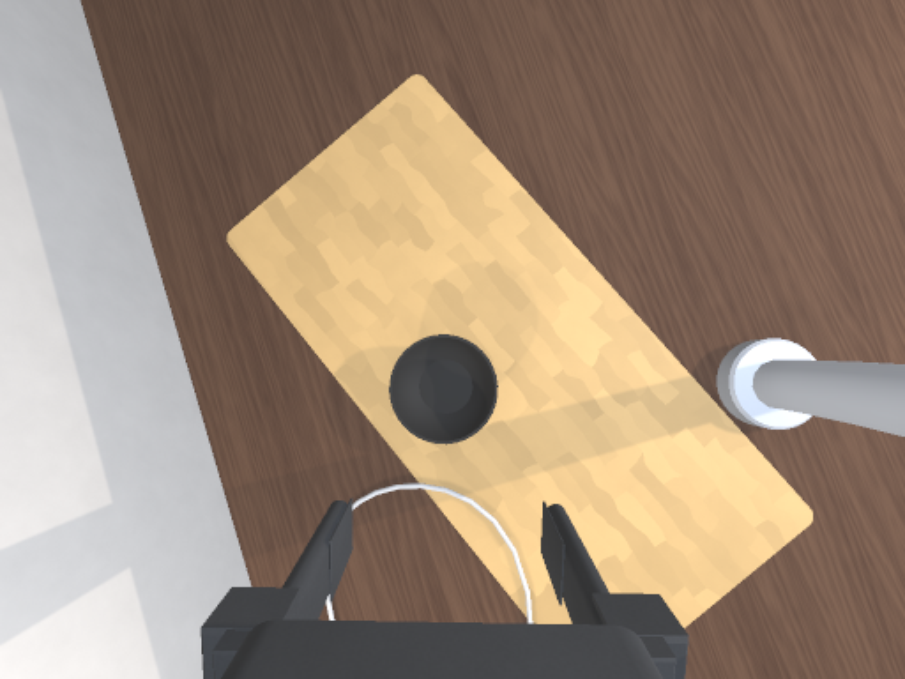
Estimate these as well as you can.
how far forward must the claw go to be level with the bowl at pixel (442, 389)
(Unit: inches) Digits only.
10.3

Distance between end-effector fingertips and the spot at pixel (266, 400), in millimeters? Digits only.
347

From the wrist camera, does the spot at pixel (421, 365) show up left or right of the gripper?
left

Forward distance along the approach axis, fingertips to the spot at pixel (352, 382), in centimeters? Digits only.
27.3

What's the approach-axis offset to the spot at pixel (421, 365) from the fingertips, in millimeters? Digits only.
263

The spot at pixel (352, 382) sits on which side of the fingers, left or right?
left

